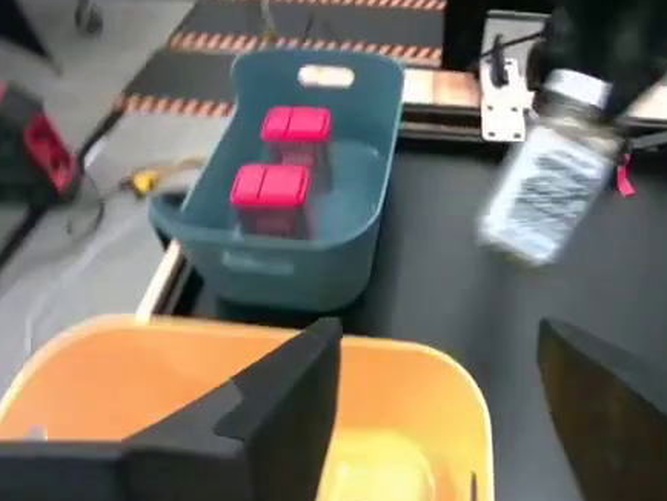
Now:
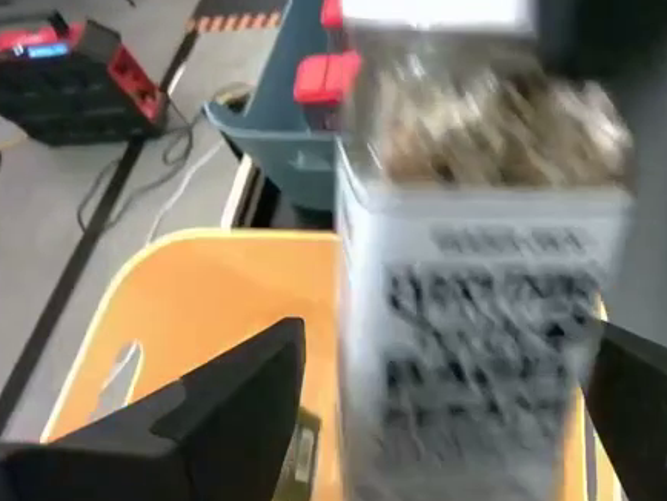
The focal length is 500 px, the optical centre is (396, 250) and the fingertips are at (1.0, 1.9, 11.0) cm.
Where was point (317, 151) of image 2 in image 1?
[248, 252]
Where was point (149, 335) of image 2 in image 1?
[52, 420]
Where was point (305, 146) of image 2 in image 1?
[234, 246]
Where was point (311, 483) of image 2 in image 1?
out of view
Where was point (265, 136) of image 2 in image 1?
[198, 232]
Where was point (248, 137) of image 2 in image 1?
[183, 232]
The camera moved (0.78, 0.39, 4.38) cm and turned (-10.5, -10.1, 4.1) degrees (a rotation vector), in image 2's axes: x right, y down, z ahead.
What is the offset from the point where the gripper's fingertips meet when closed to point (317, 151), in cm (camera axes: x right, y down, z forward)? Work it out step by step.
Same point in image 1: (248, 252)
Lens distortion: small
Without the rotation = (248, 252) rotated by (10.5, 10.1, -4.1) degrees = (336, 168)
Disparity in x = 336 - 317 = 19 px
Pixels from centre = 336 - 396 = -60 px
Depth = (focal length × move right - pixels from centre × move ahead) / disparity = (500 × 0.78 - (-60) × 4.38) / 19 = (390 - (-262.8)) / 19 = 652.8 / 19 = 34.4 cm
Right of the camera = (x - centre x) × depth / focal length = (317 - 396) × 34.4 / 500 = -5.4 cm
Down from the camera = (y - centre y) × depth / focal length = (151 - 250) × 34.4 / 500 = -6.8 cm
From the fingertips = (right, down, depth) - fingertips = (-5.4, -6.8, 34.4) - (1.0, 1.9, 11.0) = (-6.4, -8.7, 23.4) cm
Between the fingers? no
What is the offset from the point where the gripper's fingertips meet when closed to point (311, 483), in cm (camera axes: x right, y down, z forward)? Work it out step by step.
Same point in image 1: out of view, so can't triangulate
Depth ≈ 32.2 cm
Right of the camera = (x - centre x) × depth / focal length = (311 - 396) × 32.2 / 500 = -5.5 cm
Down from the camera = (y - centre y) × depth / focal length = (483 - 250) × 32.2 / 500 = 15.0 cm
From the fingertips = (right, down, depth) - fingertips = (-5.5, 15.0, 32.2) - (1.0, 1.9, 11.0) = (-6.5, 13.1, 21.2) cm
Between the fingers? no
